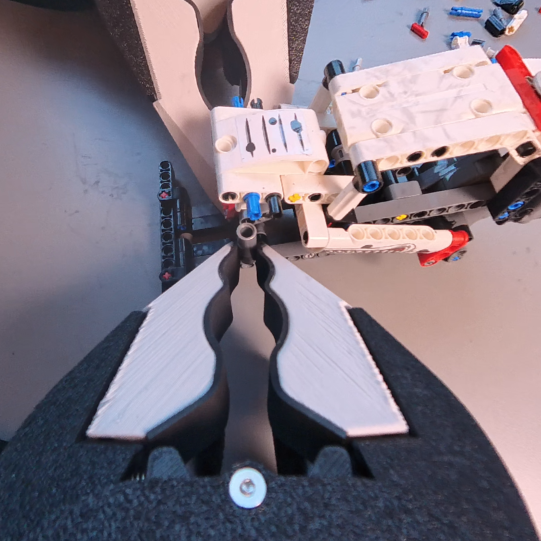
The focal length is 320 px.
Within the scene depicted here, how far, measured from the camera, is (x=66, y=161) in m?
0.197

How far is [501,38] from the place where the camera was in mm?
270

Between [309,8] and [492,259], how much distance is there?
6.20 inches

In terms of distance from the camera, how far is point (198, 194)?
0.193 meters

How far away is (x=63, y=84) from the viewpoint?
0.733 feet

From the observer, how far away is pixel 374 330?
0.297 ft

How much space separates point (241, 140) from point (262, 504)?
10.7 cm

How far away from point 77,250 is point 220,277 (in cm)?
11.2

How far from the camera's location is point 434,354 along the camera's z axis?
164mm

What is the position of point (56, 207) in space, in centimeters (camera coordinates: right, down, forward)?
(-12.7, -3.7, 18.4)

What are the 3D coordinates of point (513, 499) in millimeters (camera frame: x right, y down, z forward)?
(40, 39, 56)

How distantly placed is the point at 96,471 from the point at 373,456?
50mm

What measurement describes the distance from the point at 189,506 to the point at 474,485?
0.159 feet

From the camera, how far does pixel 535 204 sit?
12.9 centimetres

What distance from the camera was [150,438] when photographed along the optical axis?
2.38 inches

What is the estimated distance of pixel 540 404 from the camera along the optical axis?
15.8cm

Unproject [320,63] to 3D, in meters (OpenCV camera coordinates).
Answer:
(0.035, -0.153, 0.248)
